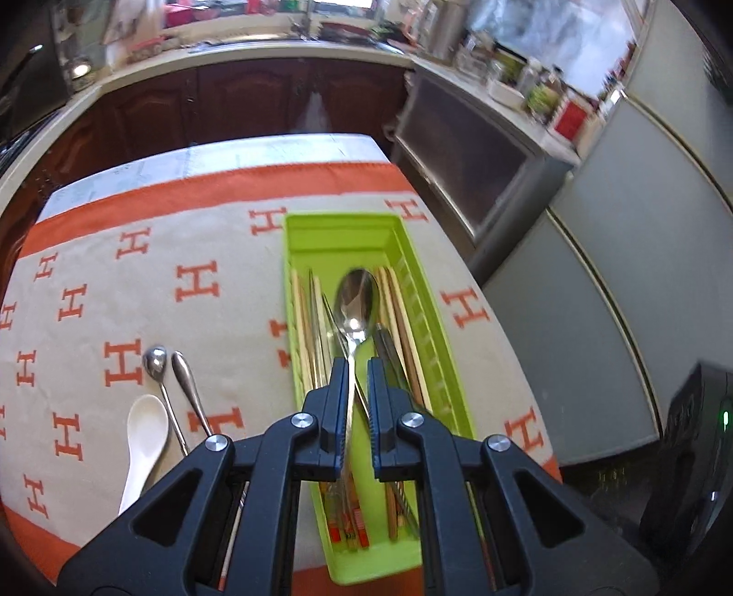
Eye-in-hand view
1. distance the large steel spoon at x=358, y=298 and the white ceramic spoon at x=147, y=427
21.5 cm
2. Estimate the distance from the camera to the green tray at x=287, y=275.
21.1 cm
3. Give me the direct distance from the H-patterned cloth at x=161, y=239 to the slim steel handle at x=183, y=372.
16.5 cm
4. I need to know: is the white ceramic spoon at x=147, y=427 nearer the camera than the H-patterned cloth at x=161, y=239 is?
yes
5. What's the range from the camera to the large steel spoon at x=358, y=298?
23.9 cm
6. which one closer to camera, the small steel spoon at x=155, y=360 or point x=387, y=404?
point x=387, y=404
7. How far is point x=302, y=56 from me, looking through this camera?
64.7 cm
